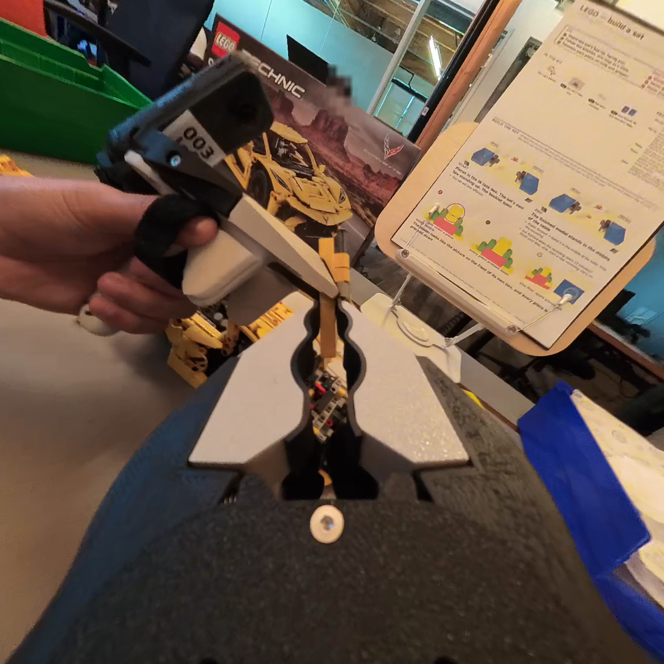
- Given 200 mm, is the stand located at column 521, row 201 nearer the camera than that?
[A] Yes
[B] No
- B
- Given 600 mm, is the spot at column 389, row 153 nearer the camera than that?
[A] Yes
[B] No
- A
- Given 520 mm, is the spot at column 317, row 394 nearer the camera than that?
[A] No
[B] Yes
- B
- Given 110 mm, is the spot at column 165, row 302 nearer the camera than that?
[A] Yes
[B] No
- B
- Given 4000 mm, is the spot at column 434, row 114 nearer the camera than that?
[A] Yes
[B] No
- A
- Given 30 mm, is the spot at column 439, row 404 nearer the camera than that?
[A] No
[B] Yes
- A
